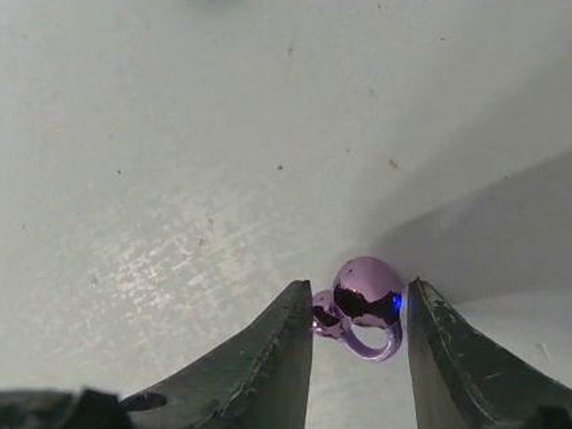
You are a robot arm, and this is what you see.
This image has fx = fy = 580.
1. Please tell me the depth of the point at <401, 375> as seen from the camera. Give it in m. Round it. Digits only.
0.16
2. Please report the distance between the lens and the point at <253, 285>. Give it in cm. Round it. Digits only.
18
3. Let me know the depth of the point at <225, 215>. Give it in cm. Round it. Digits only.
17
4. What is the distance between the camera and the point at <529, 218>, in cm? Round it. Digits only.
13
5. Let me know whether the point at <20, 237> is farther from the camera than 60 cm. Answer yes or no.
No.
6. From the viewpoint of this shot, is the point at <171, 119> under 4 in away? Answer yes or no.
No.
